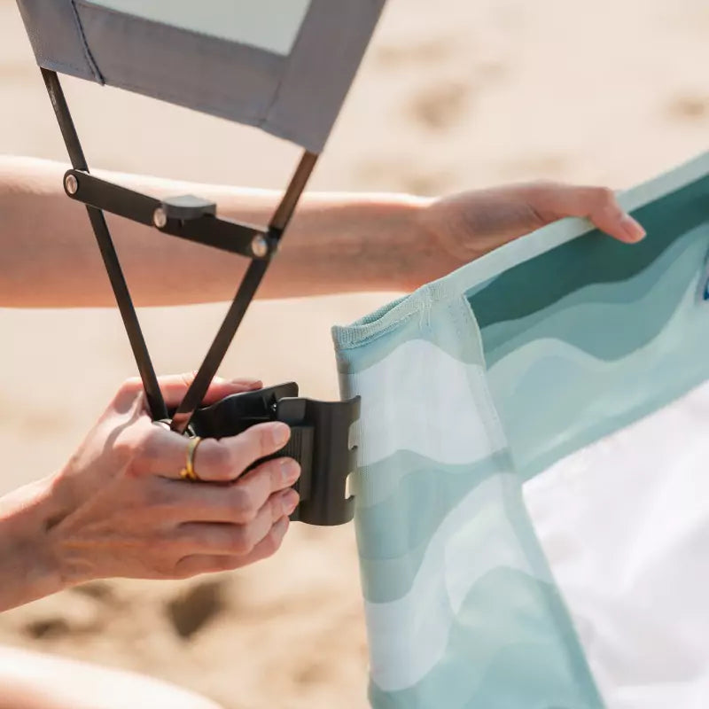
longest extent of the gold ring ... 2.0 cm
the gold ring distance to camera ... 79.6 cm
